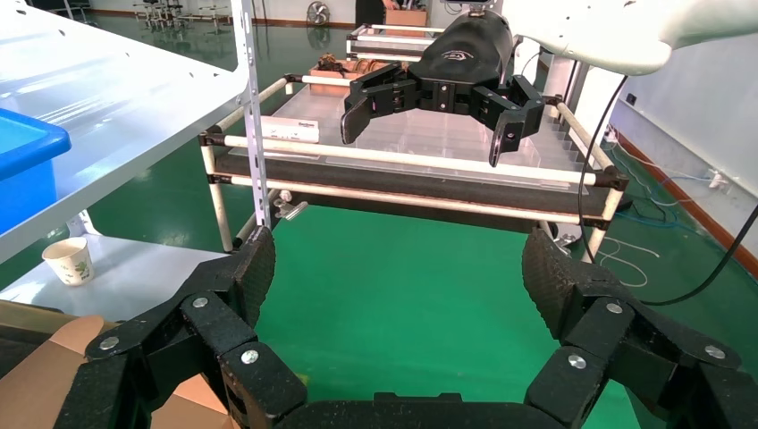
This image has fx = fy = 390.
If you measured the paper cup with a tape, what would you get along its longest side?
=> 3.8 in
what depth is the paper cup at
=> 30.0 in
